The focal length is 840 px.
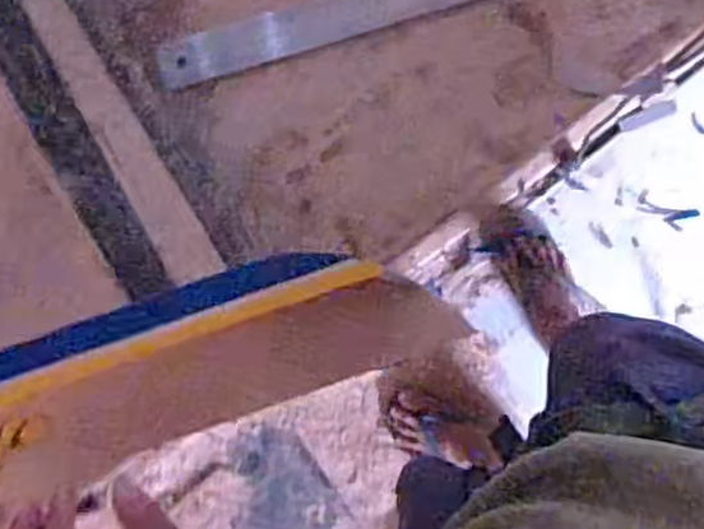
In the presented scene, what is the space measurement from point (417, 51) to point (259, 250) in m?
0.18

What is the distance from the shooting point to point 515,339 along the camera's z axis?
4.301ft

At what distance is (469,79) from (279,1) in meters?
0.15

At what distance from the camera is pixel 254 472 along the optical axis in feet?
4.51

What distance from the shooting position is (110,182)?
0.62 metres

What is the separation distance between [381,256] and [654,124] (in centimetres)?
85.4

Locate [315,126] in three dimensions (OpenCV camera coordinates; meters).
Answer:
(-0.027, -0.101, 0.610)

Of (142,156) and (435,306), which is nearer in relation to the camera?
(142,156)

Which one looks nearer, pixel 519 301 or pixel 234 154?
pixel 234 154

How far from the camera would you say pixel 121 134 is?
2.031 feet

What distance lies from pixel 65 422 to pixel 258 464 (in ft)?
2.59

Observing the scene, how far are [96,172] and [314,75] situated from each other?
6.91 inches

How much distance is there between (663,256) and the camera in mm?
1324

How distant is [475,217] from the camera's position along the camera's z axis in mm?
1354

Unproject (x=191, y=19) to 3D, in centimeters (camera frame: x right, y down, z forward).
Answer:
(-11.9, -18.2, 61.5)

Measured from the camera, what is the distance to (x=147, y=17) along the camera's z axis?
616 millimetres

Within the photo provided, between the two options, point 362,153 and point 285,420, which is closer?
point 362,153

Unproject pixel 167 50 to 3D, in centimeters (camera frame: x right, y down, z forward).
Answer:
(-13.7, -15.9, 61.7)

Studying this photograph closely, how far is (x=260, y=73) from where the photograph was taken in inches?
24.21

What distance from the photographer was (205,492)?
53.86 inches

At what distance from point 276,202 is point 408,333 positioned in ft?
2.52
